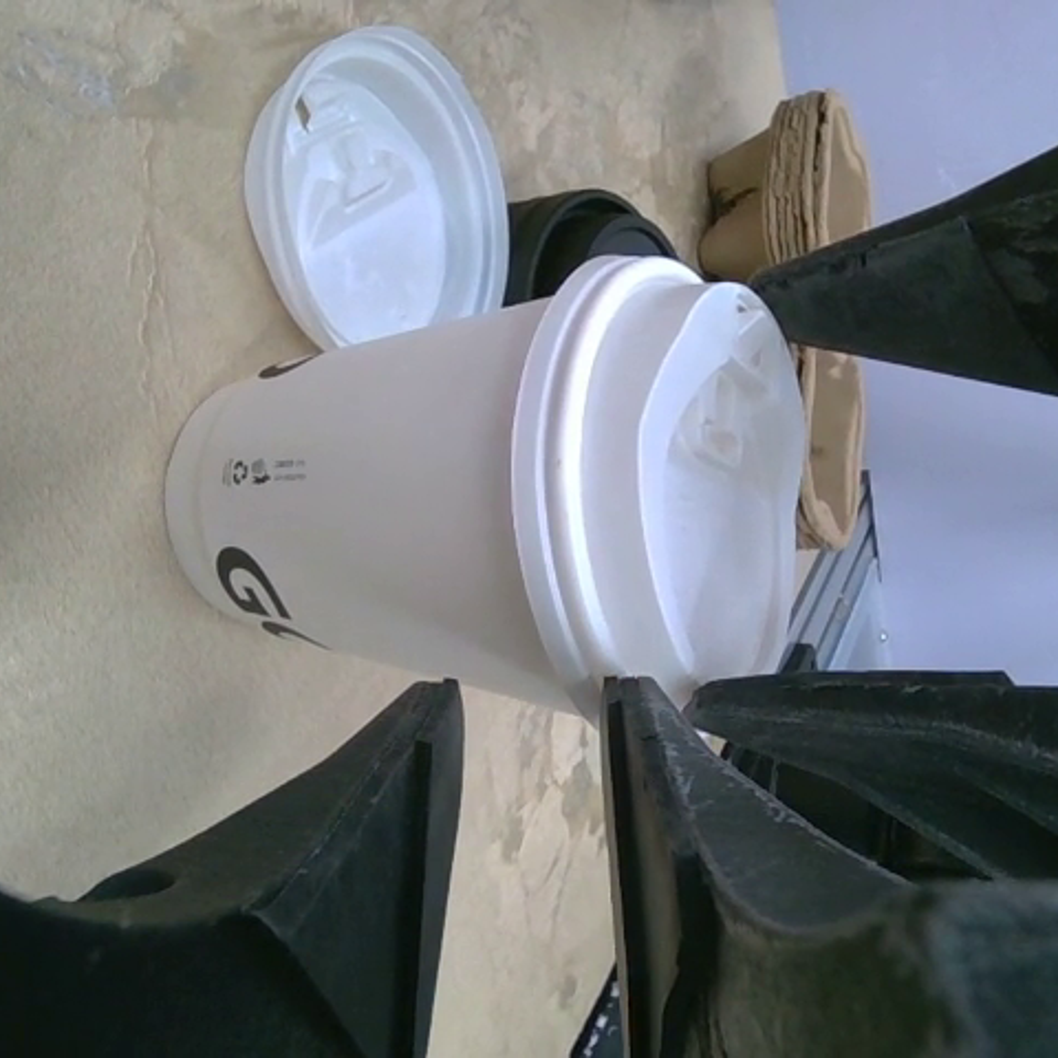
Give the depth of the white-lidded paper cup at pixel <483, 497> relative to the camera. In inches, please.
The camera is separated from the white-lidded paper cup at pixel <483, 497> by 6.0 in.
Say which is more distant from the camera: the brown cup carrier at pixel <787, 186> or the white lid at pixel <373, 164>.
Between the white lid at pixel <373, 164> and the brown cup carrier at pixel <787, 186>, the one that lies farther from the camera is the brown cup carrier.
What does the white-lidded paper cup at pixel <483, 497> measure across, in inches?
For the white-lidded paper cup at pixel <483, 497>, the width is 3.0 in.
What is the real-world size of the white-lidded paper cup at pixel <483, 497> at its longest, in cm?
Physically, the white-lidded paper cup at pixel <483, 497> is about 12.9 cm in length.
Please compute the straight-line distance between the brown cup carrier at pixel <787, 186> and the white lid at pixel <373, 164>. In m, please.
The straight-line distance between the brown cup carrier at pixel <787, 186> and the white lid at pixel <373, 164> is 0.233 m.
